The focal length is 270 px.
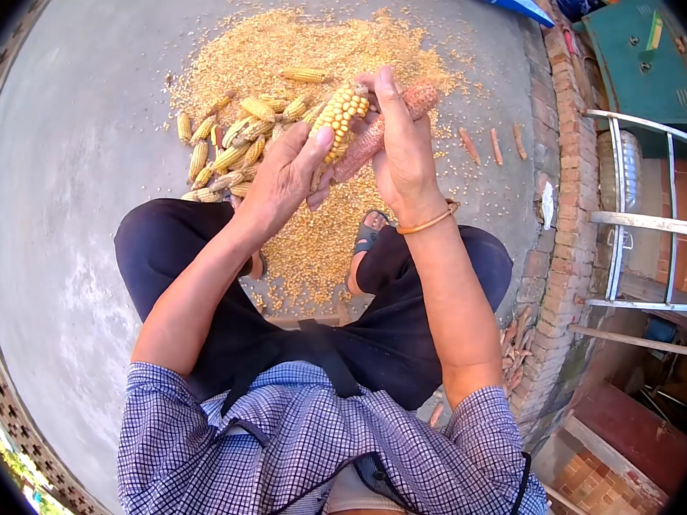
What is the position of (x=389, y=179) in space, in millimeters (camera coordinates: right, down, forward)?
(42, -72, 235)

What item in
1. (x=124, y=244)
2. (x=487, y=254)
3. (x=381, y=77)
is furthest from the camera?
(x=487, y=254)

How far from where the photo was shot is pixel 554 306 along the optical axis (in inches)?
33.63

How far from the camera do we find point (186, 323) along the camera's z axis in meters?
0.237

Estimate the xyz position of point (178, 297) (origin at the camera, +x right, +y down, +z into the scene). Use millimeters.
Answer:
(-171, 41, 233)

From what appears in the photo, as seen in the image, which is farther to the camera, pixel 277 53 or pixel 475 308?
pixel 277 53

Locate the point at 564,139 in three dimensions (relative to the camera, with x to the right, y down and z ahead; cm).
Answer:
(95.8, -51.1, 75.5)

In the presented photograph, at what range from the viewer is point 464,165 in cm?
77.2

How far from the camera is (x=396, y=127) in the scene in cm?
19.3

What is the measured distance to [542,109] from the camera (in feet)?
2.521

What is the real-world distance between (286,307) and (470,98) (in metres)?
0.938

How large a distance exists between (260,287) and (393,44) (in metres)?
0.883

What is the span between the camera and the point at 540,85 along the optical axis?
0.745 meters

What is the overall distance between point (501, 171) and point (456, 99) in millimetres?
299

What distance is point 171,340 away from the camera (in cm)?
23.1

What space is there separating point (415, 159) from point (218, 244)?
0.636 feet

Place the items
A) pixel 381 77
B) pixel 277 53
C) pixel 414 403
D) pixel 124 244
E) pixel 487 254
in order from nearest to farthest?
pixel 381 77 → pixel 124 244 → pixel 487 254 → pixel 414 403 → pixel 277 53

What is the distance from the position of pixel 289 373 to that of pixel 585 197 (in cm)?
123.4

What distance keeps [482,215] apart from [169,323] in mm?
906

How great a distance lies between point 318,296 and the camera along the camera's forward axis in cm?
77.9

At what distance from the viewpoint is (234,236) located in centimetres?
23.0

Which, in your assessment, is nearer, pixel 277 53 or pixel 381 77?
pixel 381 77

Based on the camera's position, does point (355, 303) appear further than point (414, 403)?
Yes
